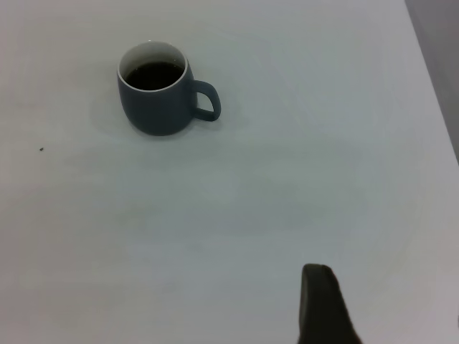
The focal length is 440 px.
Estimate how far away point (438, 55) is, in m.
0.950
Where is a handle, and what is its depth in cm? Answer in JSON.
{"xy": [203, 87], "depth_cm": 53.7}
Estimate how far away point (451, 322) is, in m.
0.457
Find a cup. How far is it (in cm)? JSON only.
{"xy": [161, 111], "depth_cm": 51.4}
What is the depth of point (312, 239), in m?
0.495
